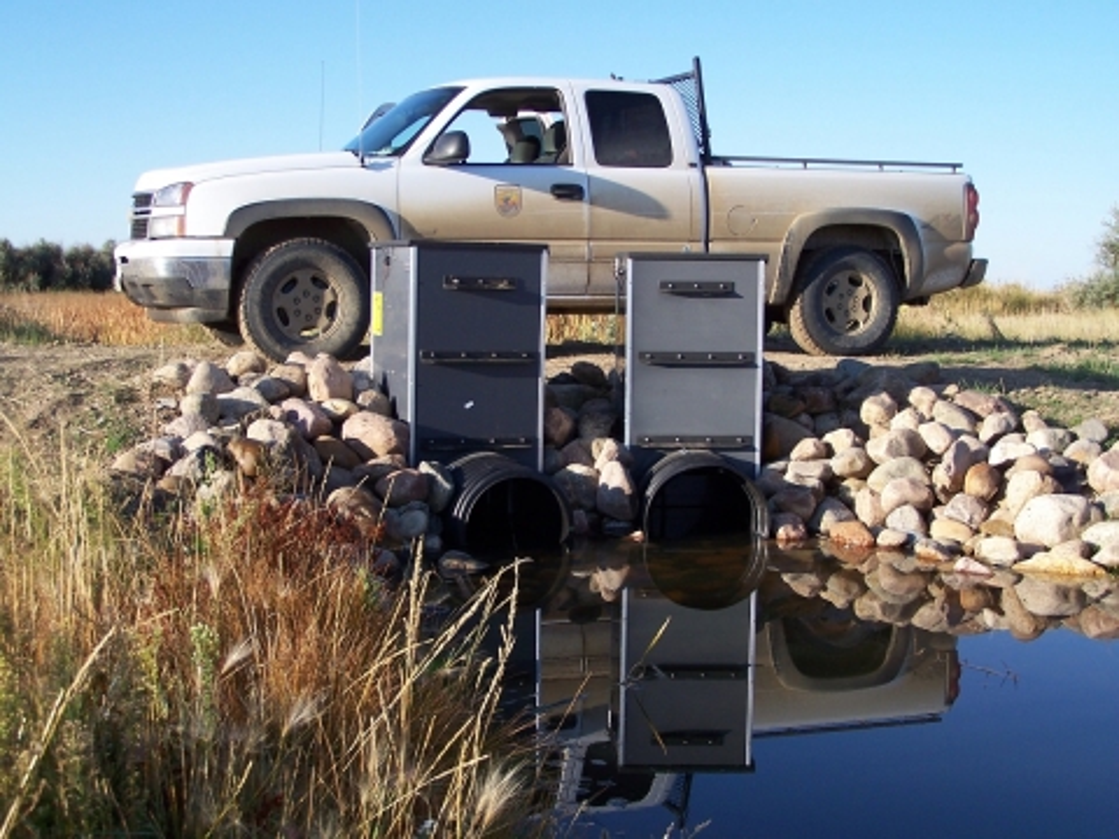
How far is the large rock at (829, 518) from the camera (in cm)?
963.3
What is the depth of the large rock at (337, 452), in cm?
902.3
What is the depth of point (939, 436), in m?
9.973
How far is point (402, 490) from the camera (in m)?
8.629
